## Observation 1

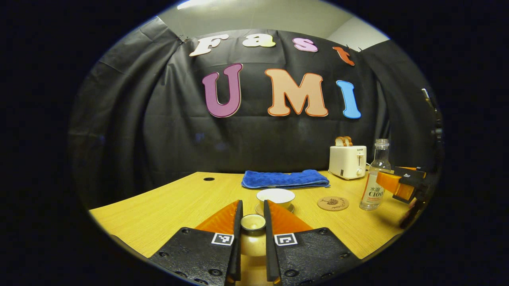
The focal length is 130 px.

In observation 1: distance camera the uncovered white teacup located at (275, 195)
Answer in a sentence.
The uncovered white teacup located at (275, 195) has a depth from the camera of 10.5 inches.

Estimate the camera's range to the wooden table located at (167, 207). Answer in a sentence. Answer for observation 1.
The depth at the wooden table located at (167, 207) is 9.2 inches.

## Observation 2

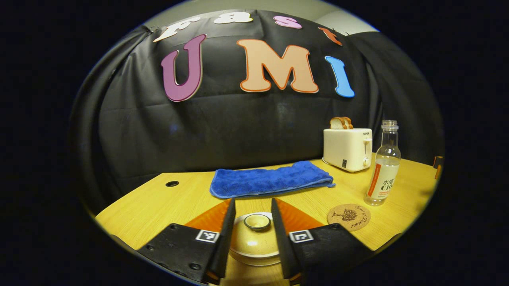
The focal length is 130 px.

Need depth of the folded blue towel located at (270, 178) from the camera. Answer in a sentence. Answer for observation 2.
The folded blue towel located at (270, 178) lies at roughly 12.6 inches from the camera.

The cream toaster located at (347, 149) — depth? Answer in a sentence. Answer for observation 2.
The picture puts the cream toaster located at (347, 149) at a depth of 13.7 inches.

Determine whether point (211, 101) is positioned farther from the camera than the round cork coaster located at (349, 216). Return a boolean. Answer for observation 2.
True

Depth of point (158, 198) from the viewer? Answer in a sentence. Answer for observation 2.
Point (158, 198) has a depth from the camera of 9.9 inches.

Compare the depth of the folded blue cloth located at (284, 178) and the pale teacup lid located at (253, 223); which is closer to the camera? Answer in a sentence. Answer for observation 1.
Between the folded blue cloth located at (284, 178) and the pale teacup lid located at (253, 223), the lens is nearest to the pale teacup lid.

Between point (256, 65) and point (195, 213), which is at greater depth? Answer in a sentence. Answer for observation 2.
For point (256, 65) versus point (195, 213), the deeper object is point (256, 65).

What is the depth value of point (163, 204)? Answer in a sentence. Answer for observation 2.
Measured from the camera, point (163, 204) is 8.9 inches away.

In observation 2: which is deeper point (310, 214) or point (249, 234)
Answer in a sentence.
Looking at point (310, 214) and point (249, 234), the one further back is point (310, 214).

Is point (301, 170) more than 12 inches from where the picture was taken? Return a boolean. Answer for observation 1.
True

